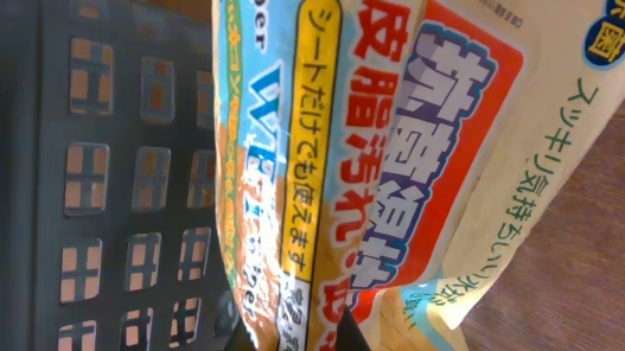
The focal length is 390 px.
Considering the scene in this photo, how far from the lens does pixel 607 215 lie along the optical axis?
8.31 inches

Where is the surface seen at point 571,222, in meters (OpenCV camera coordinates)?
(0.149, 0.027, 0.225)

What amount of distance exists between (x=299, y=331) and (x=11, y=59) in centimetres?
11.7

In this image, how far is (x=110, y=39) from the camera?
5.19 inches

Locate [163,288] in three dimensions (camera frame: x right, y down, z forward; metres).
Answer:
(-0.065, 0.049, 0.164)

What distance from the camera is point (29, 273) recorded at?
12.6 centimetres

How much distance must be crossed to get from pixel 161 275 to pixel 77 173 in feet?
0.187

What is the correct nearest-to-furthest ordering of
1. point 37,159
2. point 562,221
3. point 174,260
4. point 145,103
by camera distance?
point 37,159 < point 145,103 < point 174,260 < point 562,221

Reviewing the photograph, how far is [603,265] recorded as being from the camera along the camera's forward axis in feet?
0.696

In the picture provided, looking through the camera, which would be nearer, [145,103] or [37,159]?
[37,159]

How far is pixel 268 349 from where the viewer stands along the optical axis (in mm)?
65

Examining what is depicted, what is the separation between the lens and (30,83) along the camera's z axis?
4.53 inches

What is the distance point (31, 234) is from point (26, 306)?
0.026 metres

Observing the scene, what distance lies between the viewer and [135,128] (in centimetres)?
14.1

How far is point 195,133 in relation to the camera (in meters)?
0.158

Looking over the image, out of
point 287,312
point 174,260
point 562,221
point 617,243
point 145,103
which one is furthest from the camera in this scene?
point 562,221

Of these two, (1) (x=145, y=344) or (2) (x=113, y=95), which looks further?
(1) (x=145, y=344)

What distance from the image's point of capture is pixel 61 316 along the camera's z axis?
138 millimetres

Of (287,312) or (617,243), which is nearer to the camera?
(287,312)

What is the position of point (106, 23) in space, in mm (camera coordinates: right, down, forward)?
(-72, -53, 131)

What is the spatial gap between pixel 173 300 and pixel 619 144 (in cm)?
23.9

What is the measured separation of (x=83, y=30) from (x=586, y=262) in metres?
0.266

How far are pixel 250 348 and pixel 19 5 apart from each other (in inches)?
4.73
